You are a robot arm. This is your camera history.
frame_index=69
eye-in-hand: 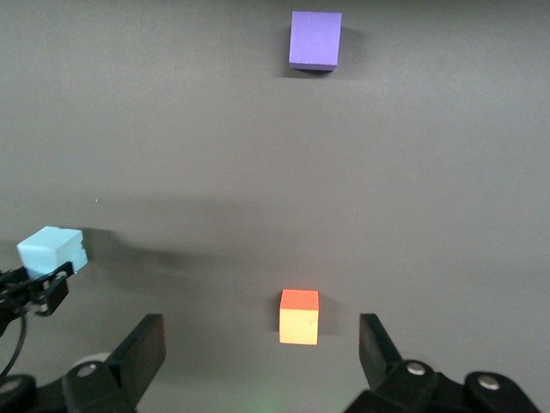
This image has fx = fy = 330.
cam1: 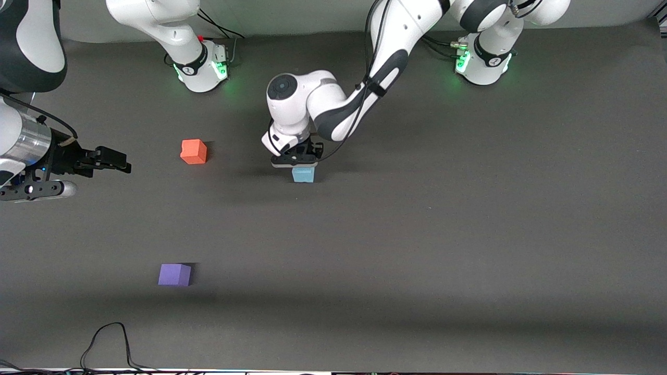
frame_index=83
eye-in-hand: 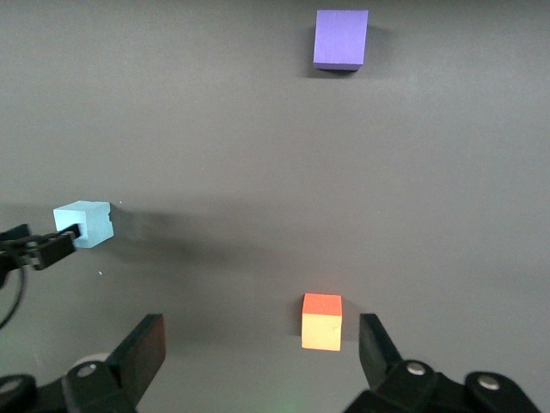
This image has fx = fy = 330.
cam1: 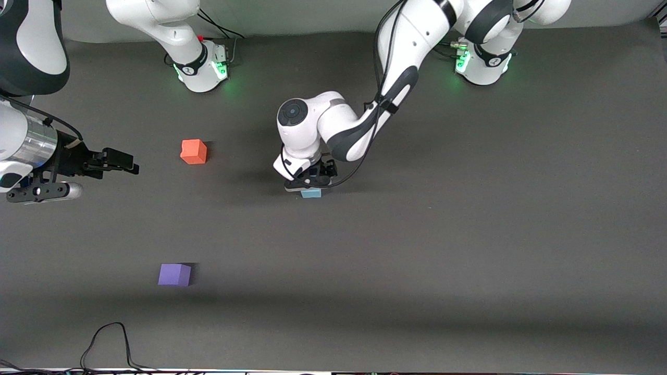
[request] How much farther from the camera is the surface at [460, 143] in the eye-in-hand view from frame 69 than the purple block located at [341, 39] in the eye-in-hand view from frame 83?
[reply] 3.3 inches
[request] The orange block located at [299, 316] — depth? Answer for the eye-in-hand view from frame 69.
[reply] roughly 20.4 inches
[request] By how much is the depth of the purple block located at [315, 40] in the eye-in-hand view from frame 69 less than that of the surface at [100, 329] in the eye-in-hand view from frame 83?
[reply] 9.4 inches
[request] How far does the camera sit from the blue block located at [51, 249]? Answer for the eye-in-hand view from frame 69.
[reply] roughly 19.4 inches
